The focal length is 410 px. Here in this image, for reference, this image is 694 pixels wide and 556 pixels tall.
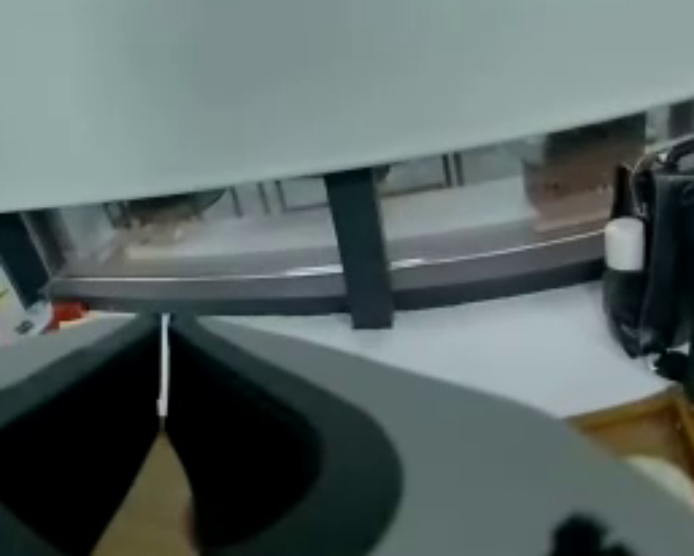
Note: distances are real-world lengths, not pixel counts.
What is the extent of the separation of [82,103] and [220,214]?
0.700m

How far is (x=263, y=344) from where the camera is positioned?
0.103m

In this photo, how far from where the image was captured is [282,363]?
0.309 ft

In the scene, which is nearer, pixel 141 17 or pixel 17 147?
pixel 141 17

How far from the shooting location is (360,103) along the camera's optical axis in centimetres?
55.3

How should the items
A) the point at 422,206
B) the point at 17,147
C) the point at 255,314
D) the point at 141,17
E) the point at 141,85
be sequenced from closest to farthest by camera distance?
the point at 141,17, the point at 141,85, the point at 17,147, the point at 255,314, the point at 422,206

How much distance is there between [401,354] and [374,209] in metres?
0.285

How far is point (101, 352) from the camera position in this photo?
0.284 feet

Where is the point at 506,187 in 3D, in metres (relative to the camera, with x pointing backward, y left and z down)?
(-1.069, -0.400, -0.199)

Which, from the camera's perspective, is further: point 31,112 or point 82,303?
point 82,303

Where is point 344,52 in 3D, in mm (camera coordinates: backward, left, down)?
(-507, -14, -290)

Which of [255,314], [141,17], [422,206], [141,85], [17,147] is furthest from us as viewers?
[422,206]

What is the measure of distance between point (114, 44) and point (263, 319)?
65.2 centimetres

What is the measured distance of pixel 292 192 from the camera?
111.4 cm

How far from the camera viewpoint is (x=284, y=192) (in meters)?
1.115

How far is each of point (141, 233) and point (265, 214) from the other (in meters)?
0.432

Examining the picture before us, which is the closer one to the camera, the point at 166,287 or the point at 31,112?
the point at 31,112

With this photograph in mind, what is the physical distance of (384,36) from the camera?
49.6cm

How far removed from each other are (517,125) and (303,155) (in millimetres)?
304

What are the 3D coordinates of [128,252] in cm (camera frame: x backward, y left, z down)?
(-113.3, 63.7, -4.5)

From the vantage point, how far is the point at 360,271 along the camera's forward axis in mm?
791

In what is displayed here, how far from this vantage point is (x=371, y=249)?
760mm

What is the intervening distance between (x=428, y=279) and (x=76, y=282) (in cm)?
90.5
